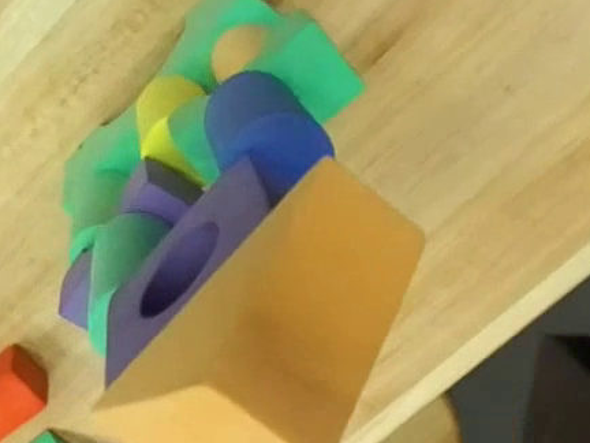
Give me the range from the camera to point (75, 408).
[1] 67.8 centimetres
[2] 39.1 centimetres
1
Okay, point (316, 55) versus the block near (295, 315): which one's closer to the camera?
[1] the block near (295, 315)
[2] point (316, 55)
1
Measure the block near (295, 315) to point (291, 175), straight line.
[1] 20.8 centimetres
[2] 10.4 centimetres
2
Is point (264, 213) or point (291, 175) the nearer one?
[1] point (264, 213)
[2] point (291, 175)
1
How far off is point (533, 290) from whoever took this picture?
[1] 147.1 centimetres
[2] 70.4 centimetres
2
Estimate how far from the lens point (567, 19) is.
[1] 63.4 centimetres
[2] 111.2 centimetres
1
